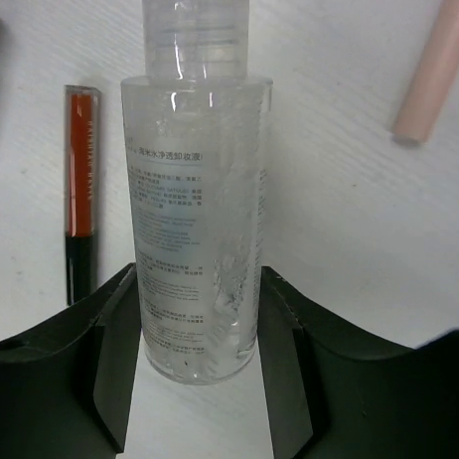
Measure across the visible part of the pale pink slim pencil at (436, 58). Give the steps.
Actual size ≈ 1.5 cm
Endpoints: (422, 53), (458, 67)
Apparent size = √((458 - 422)² + (67 - 53)²) = 39 px
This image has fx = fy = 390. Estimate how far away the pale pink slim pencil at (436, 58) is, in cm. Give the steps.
Depth = focal length · actual size / apparent size = 390 · 1.5 / 39 = 15.0 cm
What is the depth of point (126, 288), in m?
0.118
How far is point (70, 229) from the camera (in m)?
0.178
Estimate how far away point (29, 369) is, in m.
0.052
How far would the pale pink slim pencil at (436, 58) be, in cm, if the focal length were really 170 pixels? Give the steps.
Depth = focal length · actual size / apparent size = 170 · 1.5 / 39 = 6.5 cm
